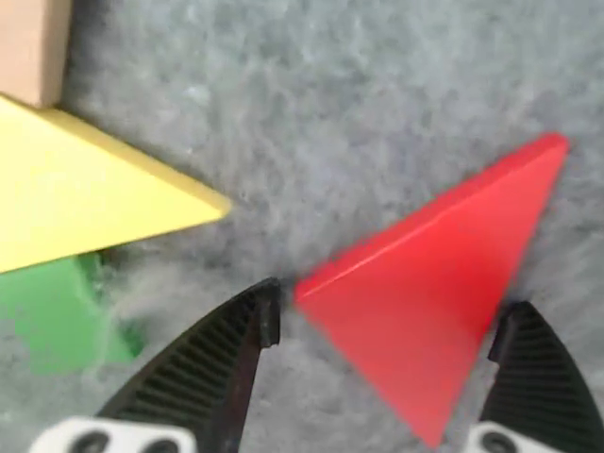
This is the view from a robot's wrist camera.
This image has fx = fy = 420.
Query: How far does pixel [252, 19] lie from the point of view of this shot?
A) 3.6 in
B) 5.3 in
Result: A
Query: How far does pixel [574, 336] lie from the point of view of this shot?
A) 4.8 in
B) 3.1 in
Result: A
Query: How far does the yellow triangle at [86, 198] lie from the point of view of this shot?
A) 12.6 in
B) 5.9 in
C) 8.6 in
D) 4.1 in
Result: D
Query: How far does the red triangle at [444, 274] lie from the point of view of this shot?
A) 9.2 in
B) 19.9 in
C) 42.8 in
D) 4.3 in
Result: D
Query: How far does pixel [149, 123] lie from the point of view of this shot?
A) 13.1 in
B) 7.3 in
C) 23.4 in
D) 4.1 in
Result: D
